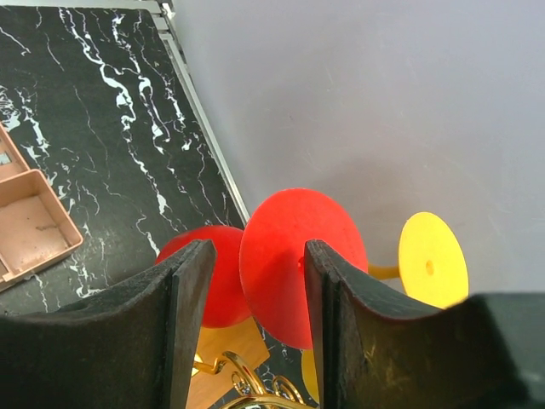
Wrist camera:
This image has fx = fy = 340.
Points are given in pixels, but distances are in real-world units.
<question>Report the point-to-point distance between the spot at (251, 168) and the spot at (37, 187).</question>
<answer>0.291 metres</answer>
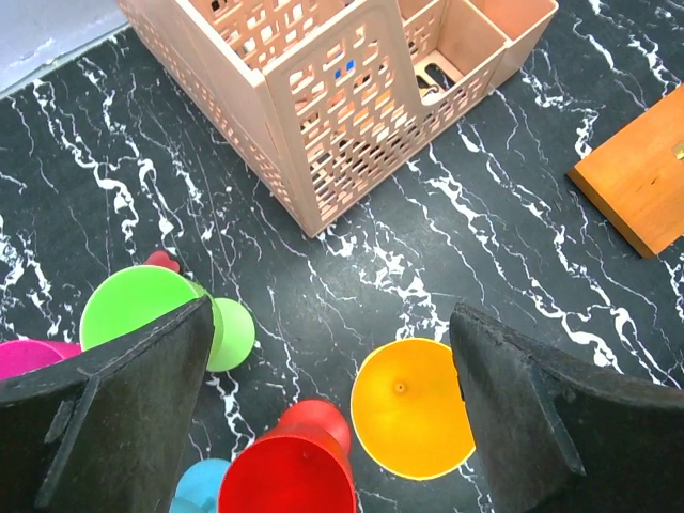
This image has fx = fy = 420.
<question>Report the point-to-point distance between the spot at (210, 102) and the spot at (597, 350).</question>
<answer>0.439 metres</answer>
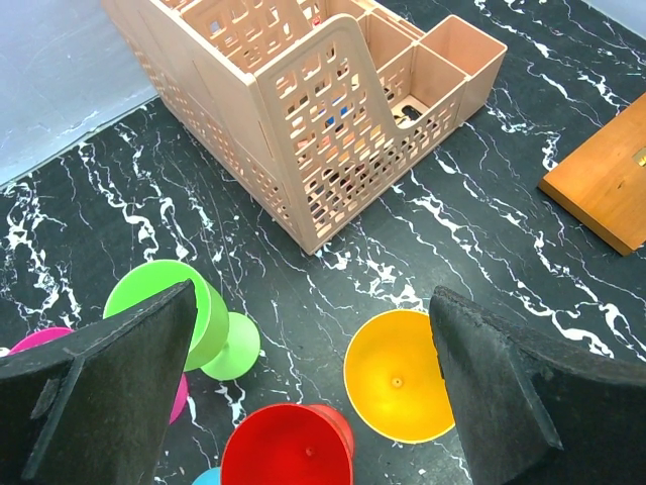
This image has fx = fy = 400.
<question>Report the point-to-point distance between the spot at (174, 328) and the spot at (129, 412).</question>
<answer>0.033 metres</answer>
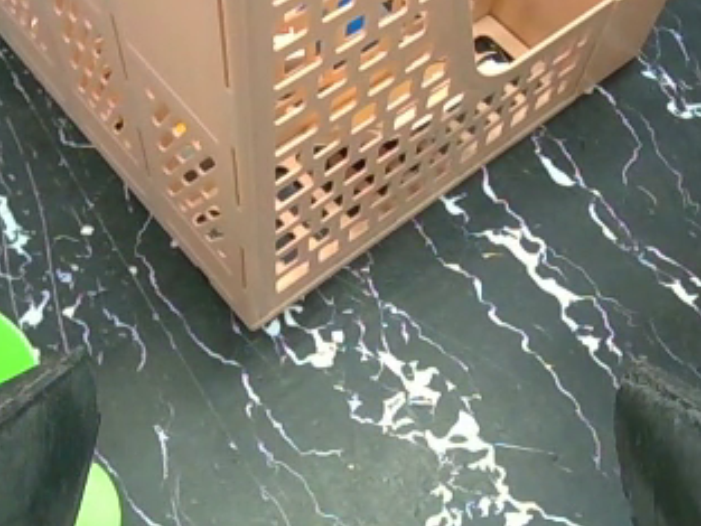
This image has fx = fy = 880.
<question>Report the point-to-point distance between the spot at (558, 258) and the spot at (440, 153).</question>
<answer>0.093 metres</answer>
